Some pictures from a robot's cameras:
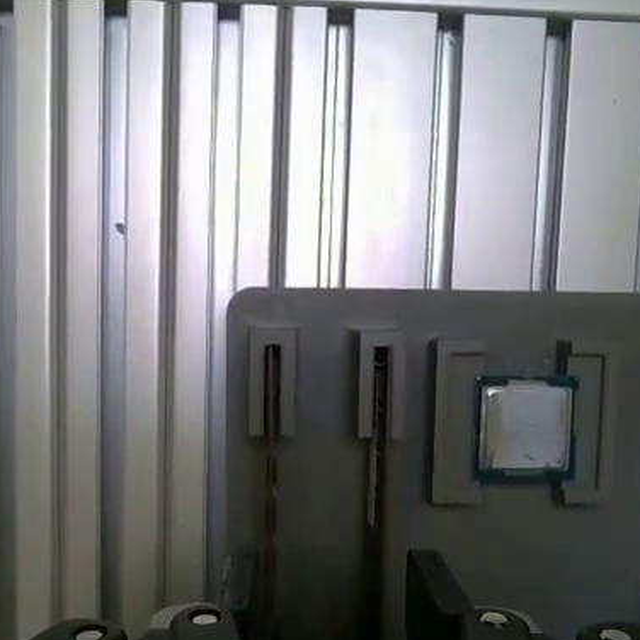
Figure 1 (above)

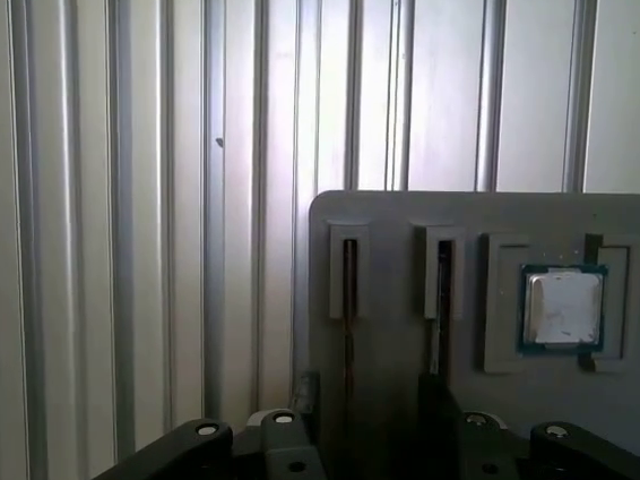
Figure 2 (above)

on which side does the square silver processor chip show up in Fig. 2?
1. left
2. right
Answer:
2
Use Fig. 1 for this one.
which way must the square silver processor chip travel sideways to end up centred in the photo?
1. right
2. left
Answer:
2
